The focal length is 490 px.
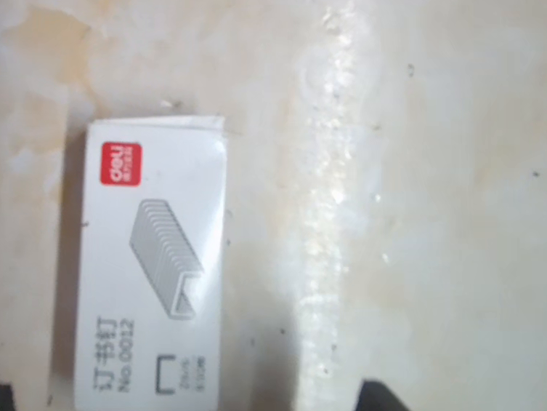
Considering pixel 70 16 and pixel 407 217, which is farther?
pixel 407 217

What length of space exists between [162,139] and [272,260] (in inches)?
1.62

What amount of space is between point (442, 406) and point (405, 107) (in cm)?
6.9

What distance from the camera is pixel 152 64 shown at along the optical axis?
4.45 inches

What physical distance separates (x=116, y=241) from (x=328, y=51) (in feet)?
0.224

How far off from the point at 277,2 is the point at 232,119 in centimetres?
3.0

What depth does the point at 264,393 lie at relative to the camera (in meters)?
0.126

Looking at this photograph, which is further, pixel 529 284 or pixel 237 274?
pixel 529 284

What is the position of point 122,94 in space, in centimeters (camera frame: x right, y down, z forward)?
(-3.6, -2.5, 11.2)

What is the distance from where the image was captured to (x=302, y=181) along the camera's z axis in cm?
12.5

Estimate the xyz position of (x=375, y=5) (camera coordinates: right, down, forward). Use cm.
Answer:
(2.5, -4.8, 12.7)

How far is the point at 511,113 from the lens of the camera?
0.456 feet

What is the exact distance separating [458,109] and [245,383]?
0.083m

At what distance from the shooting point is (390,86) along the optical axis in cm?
13.0

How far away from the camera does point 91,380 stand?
0.099m

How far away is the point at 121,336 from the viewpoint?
3.94 inches

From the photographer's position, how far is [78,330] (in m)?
0.098

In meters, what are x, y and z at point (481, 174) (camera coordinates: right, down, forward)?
(0.051, -0.009, 0.137)

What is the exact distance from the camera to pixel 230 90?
4.67 inches

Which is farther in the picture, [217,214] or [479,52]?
[479,52]

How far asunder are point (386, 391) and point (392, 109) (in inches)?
2.48
